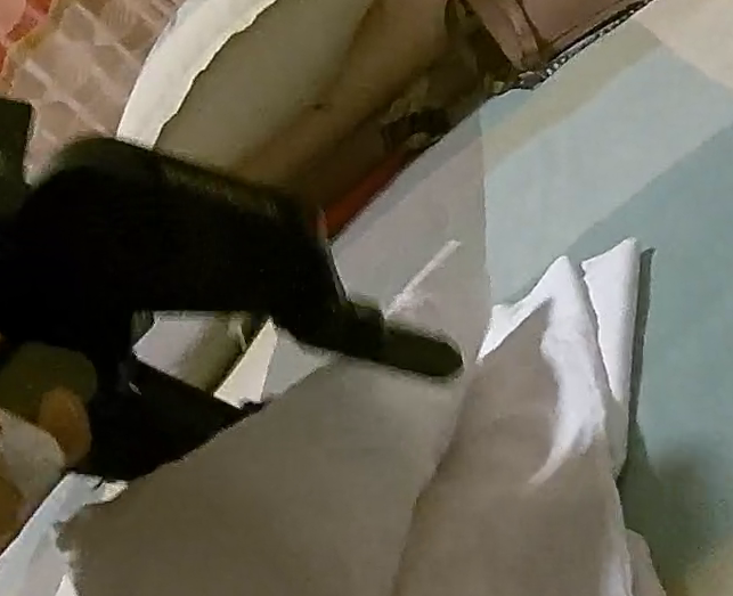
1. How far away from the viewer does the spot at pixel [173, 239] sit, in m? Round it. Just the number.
0.22
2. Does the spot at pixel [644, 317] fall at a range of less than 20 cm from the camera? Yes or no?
No.
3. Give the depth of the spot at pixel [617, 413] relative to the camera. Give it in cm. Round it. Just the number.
27
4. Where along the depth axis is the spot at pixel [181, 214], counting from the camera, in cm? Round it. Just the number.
21
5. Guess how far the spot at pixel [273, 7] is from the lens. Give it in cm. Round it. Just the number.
82
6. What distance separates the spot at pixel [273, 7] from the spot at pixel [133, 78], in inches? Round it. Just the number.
83
